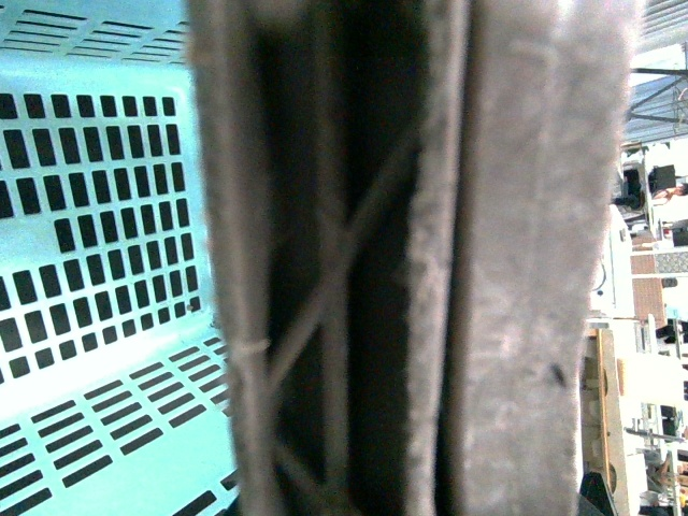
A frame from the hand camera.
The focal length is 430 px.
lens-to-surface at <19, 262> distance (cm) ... 25
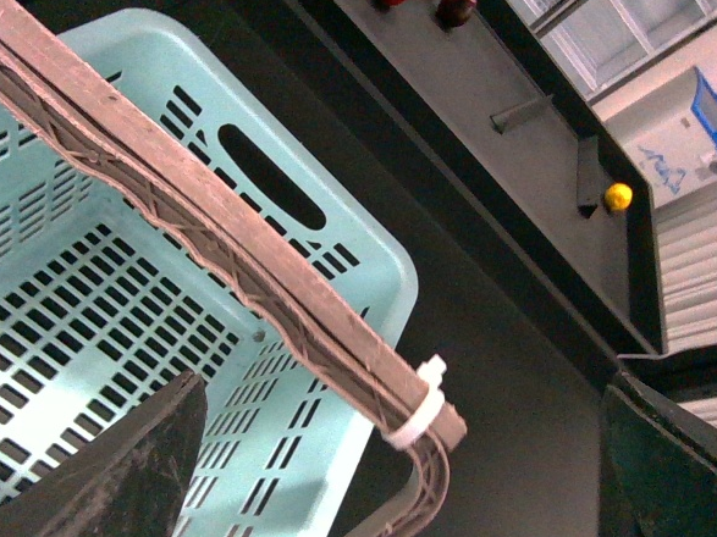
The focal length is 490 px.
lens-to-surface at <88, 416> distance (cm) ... 37
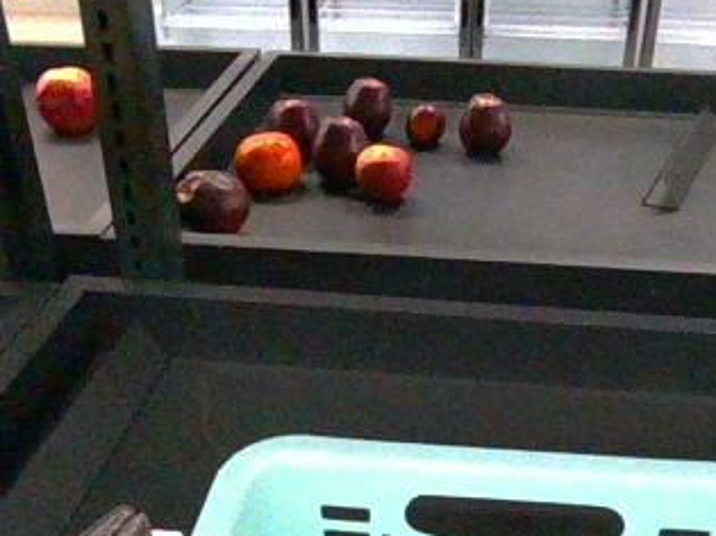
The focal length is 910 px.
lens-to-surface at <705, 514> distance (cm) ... 42
